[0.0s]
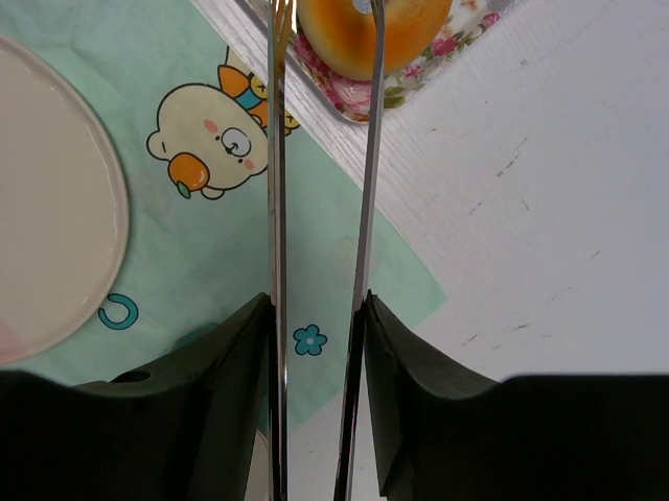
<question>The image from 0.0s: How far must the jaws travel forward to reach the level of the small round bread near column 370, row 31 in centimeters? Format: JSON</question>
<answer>{"result_cm": 15.0}</answer>
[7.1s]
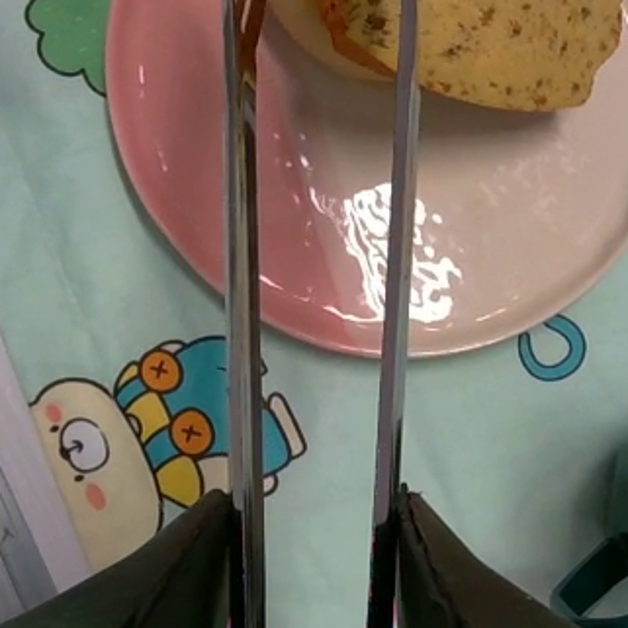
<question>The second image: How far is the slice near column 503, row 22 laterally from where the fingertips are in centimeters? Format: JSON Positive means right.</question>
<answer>{"right_cm": 5.4}</answer>
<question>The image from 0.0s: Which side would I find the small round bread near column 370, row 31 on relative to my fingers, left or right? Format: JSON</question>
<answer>{"result": "right"}</answer>
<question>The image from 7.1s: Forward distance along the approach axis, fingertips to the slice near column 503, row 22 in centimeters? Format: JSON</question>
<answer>{"result_cm": 16.8}</answer>
